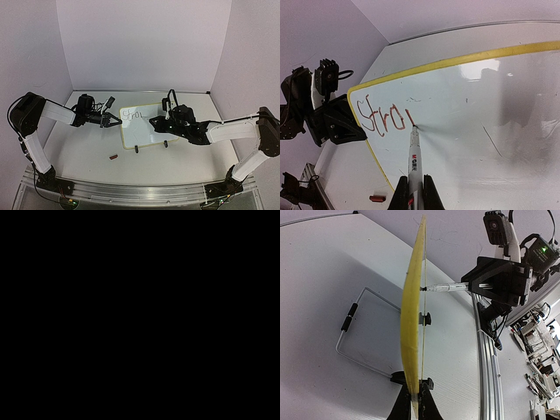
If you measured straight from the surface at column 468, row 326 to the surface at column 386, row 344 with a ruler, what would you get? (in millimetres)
326
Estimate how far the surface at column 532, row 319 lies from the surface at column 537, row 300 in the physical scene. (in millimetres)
2045
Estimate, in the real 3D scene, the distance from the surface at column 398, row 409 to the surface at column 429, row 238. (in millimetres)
713
